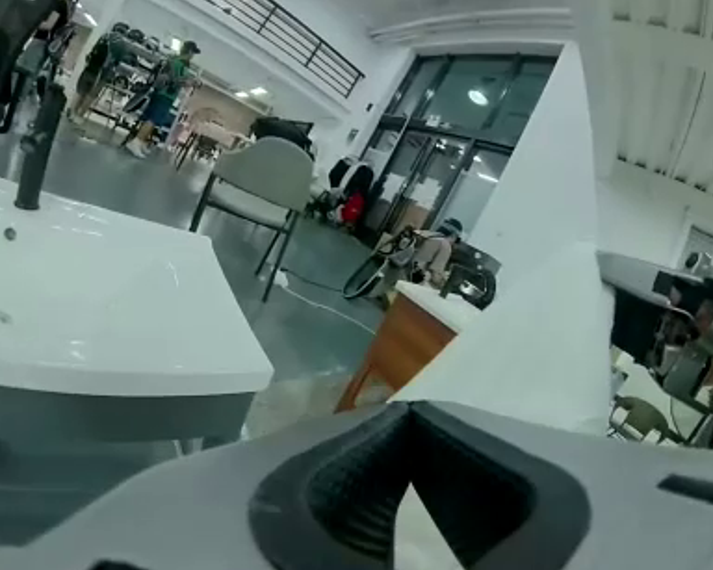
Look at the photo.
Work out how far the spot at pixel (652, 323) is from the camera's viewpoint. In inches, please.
about 6.6 in

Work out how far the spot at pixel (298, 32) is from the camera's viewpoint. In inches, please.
about 189.1 in

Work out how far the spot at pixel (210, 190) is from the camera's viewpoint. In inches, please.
about 51.2 in

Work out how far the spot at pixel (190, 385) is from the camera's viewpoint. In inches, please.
about 10.5 in

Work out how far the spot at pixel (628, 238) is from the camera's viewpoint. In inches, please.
about 87.1 in

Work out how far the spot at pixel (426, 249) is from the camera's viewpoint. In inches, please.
about 81.0 in

